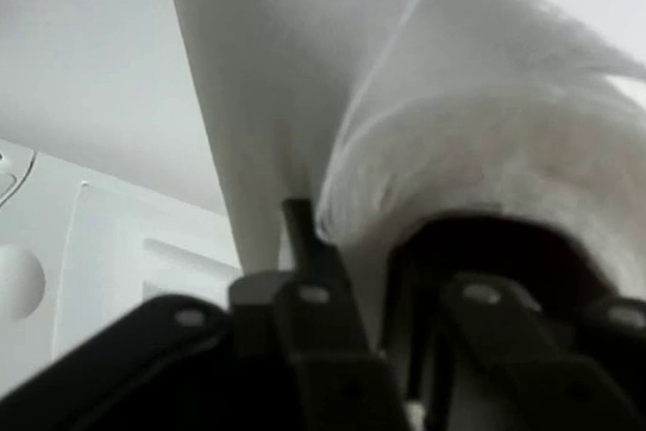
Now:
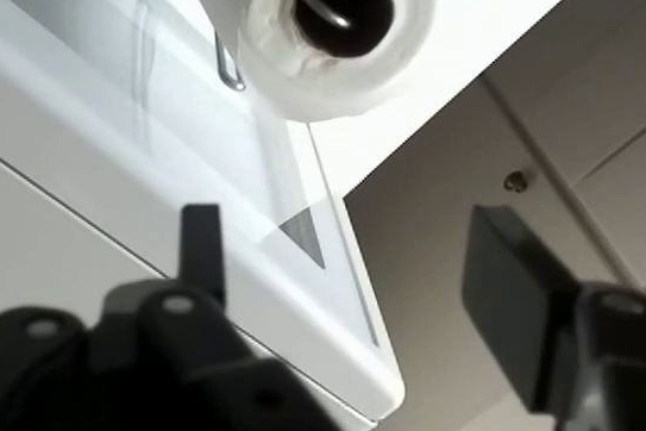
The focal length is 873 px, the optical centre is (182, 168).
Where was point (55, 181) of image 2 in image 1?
out of view
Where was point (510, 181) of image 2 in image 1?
out of view
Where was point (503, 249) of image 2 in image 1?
on the gripper
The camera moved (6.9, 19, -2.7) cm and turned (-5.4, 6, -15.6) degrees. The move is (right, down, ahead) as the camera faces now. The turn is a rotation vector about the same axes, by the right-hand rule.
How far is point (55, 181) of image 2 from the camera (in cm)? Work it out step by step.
Same point in image 1: out of view, so can't triangulate
Depth by eye ≈ 37.1 cm
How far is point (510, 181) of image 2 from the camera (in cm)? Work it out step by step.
Same point in image 1: out of view, so can't triangulate
Depth by eye ≈ 116.9 cm
